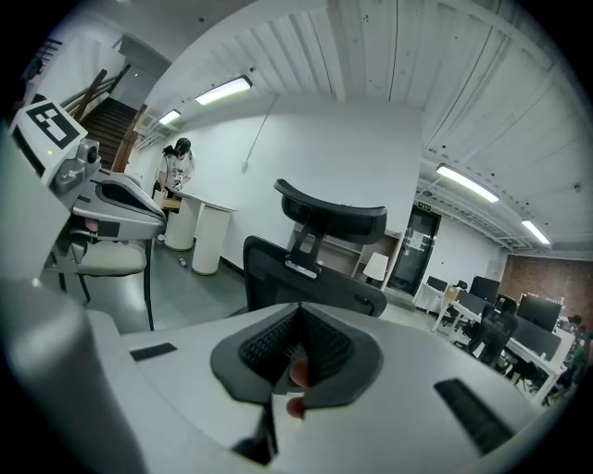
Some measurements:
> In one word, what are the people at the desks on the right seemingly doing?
Working
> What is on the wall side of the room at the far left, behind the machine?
A staircase
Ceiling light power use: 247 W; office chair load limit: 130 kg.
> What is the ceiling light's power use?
247 W
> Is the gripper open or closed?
The gripper looks mostly closed, with a narrow gap between its fingers.
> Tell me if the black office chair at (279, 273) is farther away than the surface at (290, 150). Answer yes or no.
No.
